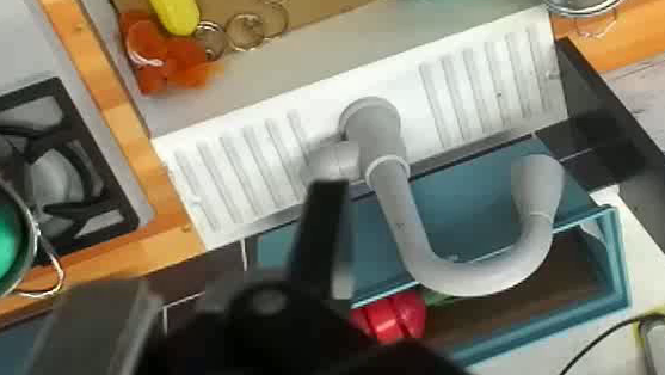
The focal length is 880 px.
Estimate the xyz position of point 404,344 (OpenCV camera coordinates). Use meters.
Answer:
(0.008, 0.017, 0.097)

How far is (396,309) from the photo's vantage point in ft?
1.953

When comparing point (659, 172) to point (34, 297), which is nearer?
point (659, 172)

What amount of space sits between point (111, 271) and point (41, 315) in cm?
6.3

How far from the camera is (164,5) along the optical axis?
660 mm

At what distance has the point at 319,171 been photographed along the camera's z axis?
0.661 meters

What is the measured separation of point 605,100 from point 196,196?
0.312 metres

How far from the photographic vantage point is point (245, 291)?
116 mm

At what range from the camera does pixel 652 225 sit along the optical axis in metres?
0.577

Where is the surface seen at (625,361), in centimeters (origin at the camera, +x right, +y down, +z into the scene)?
(45.4, 27.1, 133.8)

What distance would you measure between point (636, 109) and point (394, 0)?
0.698 feet

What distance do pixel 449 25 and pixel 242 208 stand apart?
21.2cm

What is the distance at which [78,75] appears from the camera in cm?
60.9

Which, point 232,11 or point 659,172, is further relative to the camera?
point 232,11

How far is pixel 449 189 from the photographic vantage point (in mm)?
628

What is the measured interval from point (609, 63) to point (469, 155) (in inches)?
5.24

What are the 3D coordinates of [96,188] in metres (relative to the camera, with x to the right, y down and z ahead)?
(-0.164, -0.001, 0.648)

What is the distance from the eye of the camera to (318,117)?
0.662 metres

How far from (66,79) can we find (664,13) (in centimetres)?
43.9

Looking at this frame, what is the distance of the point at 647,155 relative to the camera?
0.536 m
